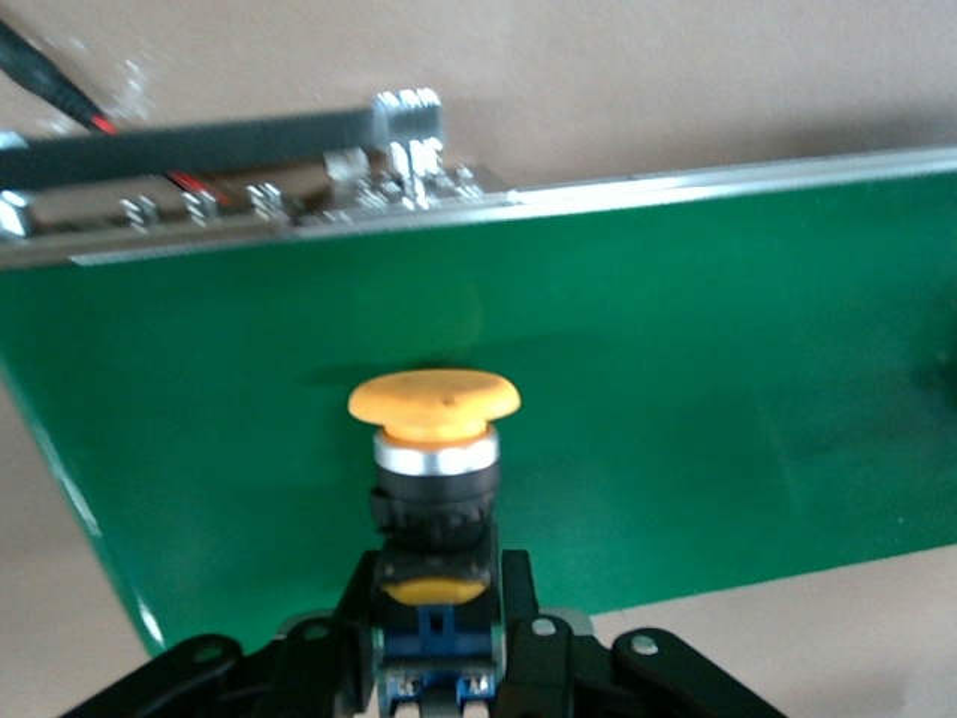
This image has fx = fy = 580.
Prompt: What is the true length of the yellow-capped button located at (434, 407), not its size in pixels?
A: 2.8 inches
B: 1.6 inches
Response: B

